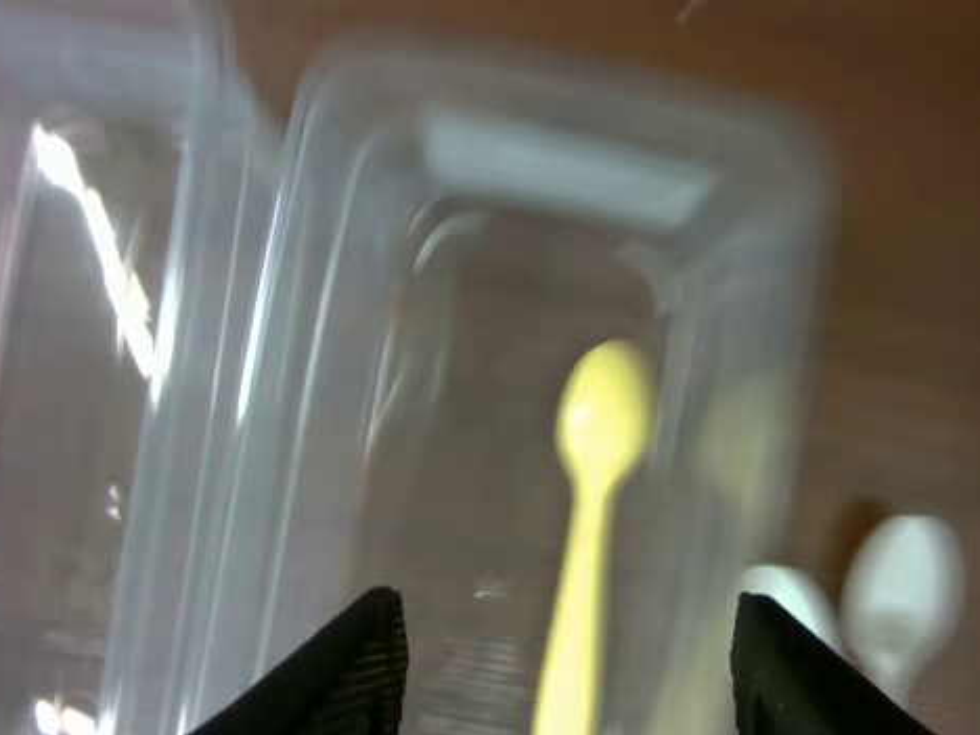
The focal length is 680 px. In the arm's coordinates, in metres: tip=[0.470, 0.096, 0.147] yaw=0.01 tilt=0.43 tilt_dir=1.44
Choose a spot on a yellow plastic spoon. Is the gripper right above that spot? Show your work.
Yellow plastic spoon: pixel (604, 421)
Where the gripper would land: (541, 461)
Offset right in the image ≈ 0.022 m
Offset up in the image ≈ 0.016 m
Image right, in the arm's axes = (cos(yaw), sin(yaw)) = (cos(0.01), sin(0.01)) = (1.000, 0.010)
Image up, in the arm's axes = (-sin(yaw), cos(yaw)) = (-0.010, 1.000)
Move = offset right * image right + offset up * image up = 0.022 * (1.000, 0.010) + 0.016 * (-0.010, 1.000) = (0.022, 0.016) m
New position = tip + move = (0.470, 0.096) + (0.022, 0.016) = (0.492, 0.112) m
Distance to move = sqrt(0.022^2 + 0.016^2) = 0.027 m
Lined up (within 0.02 m)? 0.027 >= 0.02, so no
